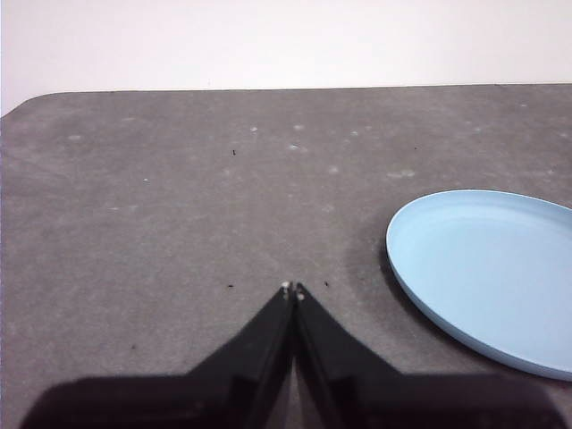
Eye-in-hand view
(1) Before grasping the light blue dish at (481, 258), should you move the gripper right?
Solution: yep
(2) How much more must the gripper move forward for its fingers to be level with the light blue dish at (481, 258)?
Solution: 7.2 inches
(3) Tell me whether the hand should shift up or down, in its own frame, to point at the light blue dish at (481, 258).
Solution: down
